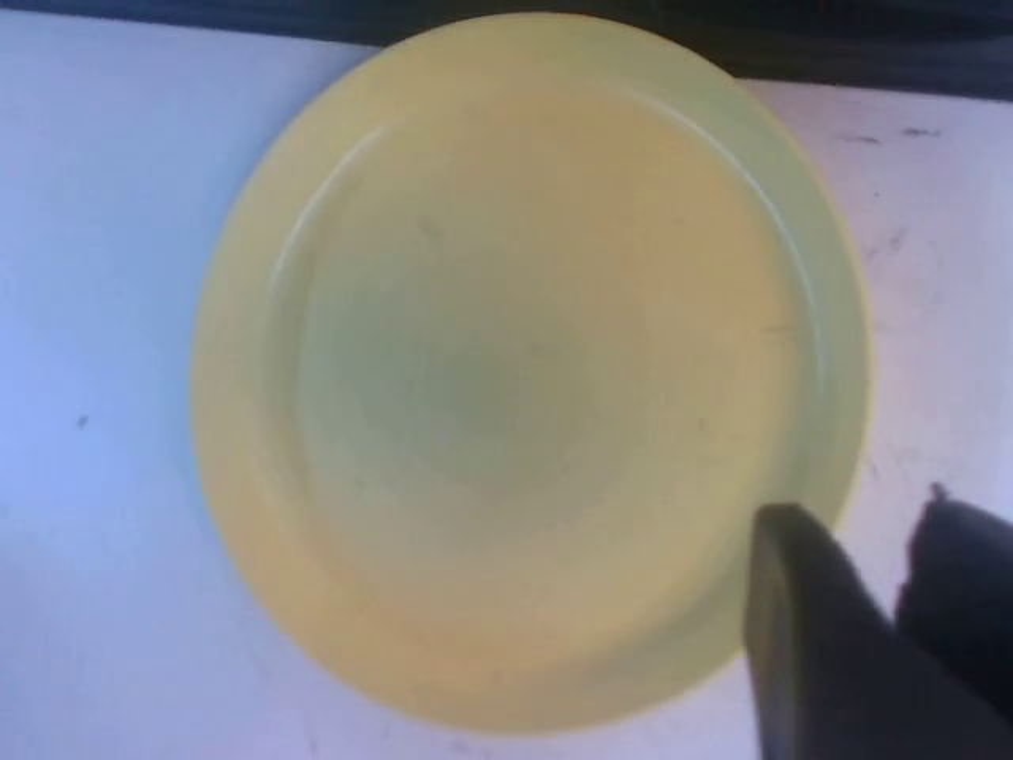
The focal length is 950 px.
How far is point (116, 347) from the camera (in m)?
0.331
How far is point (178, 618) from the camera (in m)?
0.312
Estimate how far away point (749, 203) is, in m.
0.248
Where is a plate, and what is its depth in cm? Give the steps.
Pixel: (532, 325)
Opposite edges: (311, 656), (737, 86)
Apparent size = √((737 - 311)² + (656 - 86)²) = 712 px
Real size ≈ 19.4 cm
Depth = focal length × real size / apparent size = 950 × 19.4 / 712 = 25.9 cm
